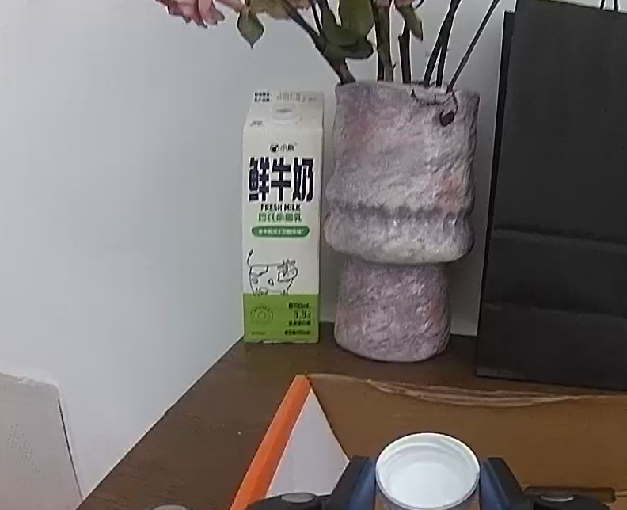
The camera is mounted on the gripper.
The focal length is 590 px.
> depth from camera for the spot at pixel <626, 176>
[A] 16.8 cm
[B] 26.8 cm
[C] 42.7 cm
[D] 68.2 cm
[C] 42.7 cm
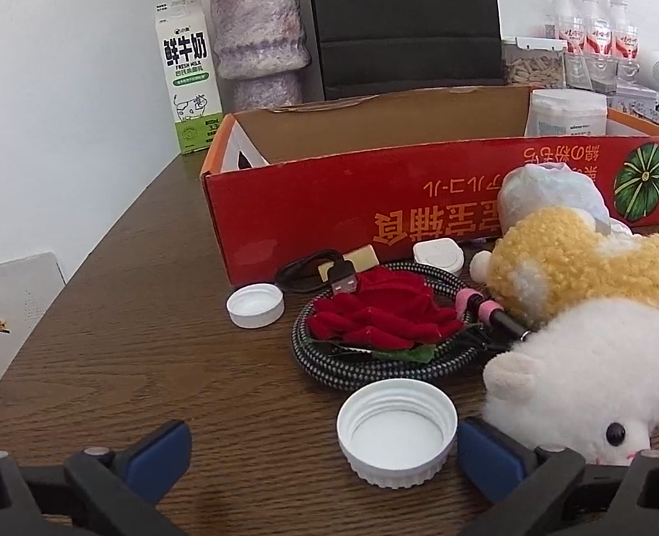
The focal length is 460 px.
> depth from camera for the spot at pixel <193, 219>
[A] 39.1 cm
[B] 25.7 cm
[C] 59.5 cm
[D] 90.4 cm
[A] 39.1 cm
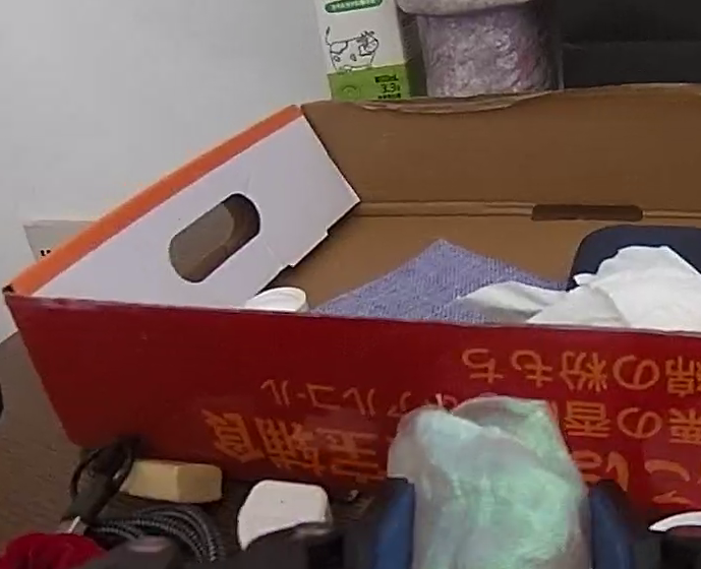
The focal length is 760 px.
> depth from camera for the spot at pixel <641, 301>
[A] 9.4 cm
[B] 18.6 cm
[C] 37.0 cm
[B] 18.6 cm
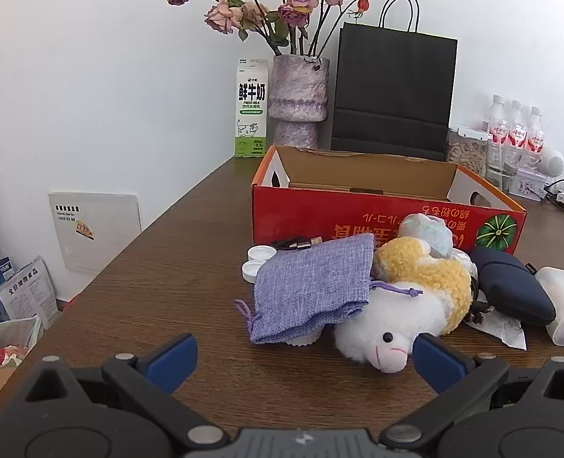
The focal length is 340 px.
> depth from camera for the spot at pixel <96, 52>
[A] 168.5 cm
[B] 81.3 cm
[B] 81.3 cm
